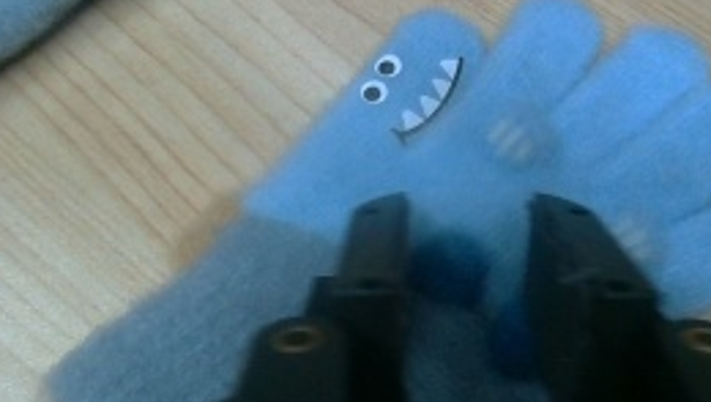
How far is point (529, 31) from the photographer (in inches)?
4.61

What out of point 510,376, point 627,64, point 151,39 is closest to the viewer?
point 510,376

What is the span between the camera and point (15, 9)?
13.4cm

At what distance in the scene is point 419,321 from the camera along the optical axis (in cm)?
9.2

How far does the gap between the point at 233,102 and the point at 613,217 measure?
0.082 metres

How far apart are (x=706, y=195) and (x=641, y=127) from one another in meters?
0.016

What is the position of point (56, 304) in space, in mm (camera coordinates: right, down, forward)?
(-57, 20, 118)

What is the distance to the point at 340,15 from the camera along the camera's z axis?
14.0 centimetres

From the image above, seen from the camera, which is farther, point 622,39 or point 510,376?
point 622,39

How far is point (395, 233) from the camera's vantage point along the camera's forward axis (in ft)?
0.281

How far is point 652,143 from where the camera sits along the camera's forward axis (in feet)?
0.327

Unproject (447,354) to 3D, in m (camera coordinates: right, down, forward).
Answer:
(0.014, 0.024, 0.091)

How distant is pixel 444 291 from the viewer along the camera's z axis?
94mm

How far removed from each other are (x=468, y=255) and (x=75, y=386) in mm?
70

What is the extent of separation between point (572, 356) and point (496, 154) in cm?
4.2

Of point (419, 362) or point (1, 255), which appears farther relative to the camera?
point (1, 255)

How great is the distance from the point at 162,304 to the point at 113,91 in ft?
0.190

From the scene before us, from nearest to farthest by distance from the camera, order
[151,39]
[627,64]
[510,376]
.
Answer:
1. [510,376]
2. [627,64]
3. [151,39]

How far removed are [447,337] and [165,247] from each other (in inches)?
2.38

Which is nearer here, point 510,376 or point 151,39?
point 510,376

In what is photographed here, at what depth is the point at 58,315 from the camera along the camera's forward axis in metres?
0.117

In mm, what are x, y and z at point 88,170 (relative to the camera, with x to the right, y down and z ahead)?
(-55, -6, 129)

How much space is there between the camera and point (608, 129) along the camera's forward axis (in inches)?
4.05
